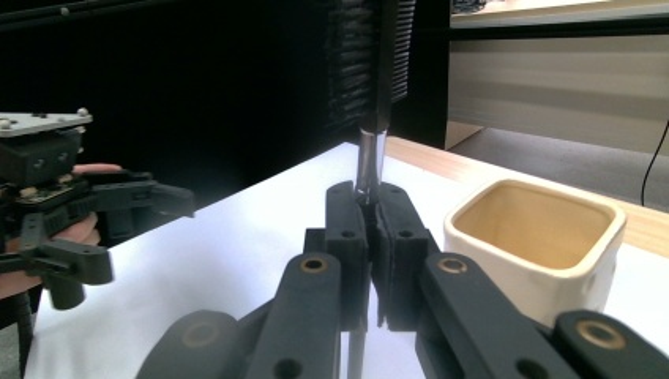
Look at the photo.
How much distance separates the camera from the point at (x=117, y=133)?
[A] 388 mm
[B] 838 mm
B
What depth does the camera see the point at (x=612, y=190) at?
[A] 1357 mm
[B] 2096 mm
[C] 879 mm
A
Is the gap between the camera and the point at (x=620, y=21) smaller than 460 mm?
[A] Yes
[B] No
B
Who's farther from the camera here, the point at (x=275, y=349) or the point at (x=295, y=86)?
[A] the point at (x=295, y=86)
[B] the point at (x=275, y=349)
A
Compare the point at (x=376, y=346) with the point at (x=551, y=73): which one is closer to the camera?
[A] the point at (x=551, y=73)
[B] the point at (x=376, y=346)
B
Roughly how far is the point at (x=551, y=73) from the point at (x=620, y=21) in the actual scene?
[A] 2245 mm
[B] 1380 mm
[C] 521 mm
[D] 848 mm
C
